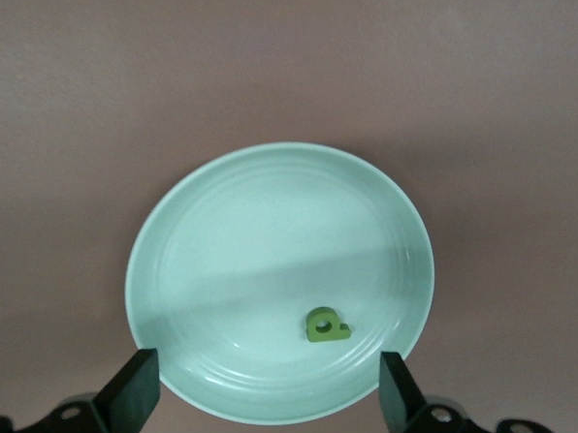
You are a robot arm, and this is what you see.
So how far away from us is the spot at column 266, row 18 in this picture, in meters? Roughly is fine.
The depth is 0.22 meters.

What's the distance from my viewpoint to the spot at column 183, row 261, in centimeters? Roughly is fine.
Looks like 24 centimeters.

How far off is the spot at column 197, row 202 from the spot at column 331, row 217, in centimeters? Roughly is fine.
They're about 9 centimeters apart.

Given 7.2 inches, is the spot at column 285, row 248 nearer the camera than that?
no

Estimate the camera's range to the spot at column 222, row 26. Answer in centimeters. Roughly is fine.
It's roughly 22 centimeters from the lens.

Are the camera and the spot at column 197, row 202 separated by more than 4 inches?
yes

